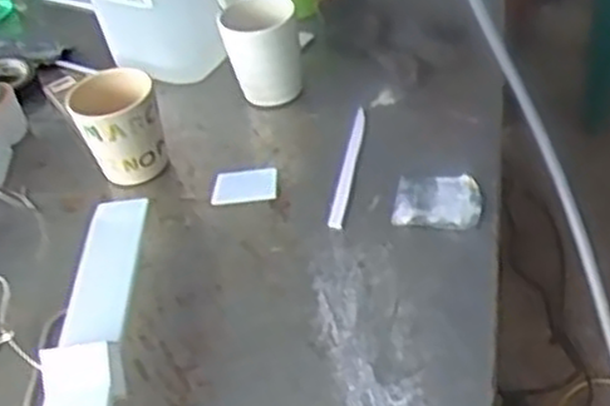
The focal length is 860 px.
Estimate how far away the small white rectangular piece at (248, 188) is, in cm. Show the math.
Endpoints: (212, 190), (277, 183)
True span ≈ 5.8 cm
Span in pixels = √((277 − 212)² + (190 − 183)²) = 65 px
Distance from the camera = focal length × true span / span in pixels = 860 × 5.8 / 65 = 76.7 cm
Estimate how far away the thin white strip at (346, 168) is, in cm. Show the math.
Endpoints: (364, 107), (333, 229)
True span ≈ 11.0 cm
Span in pixels = √((364 − 333)² + (229 − 107)²) = 126 px
Distance from the camera = focal length × true span / span in pixels = 860 × 11.0 / 126 = 75.1 cm
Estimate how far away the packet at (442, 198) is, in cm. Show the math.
Endpoints: (395, 197), (482, 203)
True span ≈ 7.2 cm
Span in pixels = √((482 − 395)² + (203 − 197)²) = 87 px
Distance from the camera = focal length × true span / span in pixels = 860 × 7.2 / 87 = 71.2 cm
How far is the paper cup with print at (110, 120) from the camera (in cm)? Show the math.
Endpoints: (103, 70), (129, 186)
True span ≈ 10.7 cm
Span in pixels = √((129 − 103)² + (186 − 70)²) = 119 px
Distance from the camera = focal length × true span / span in pixels = 860 × 10.7 / 119 = 77.3 cm
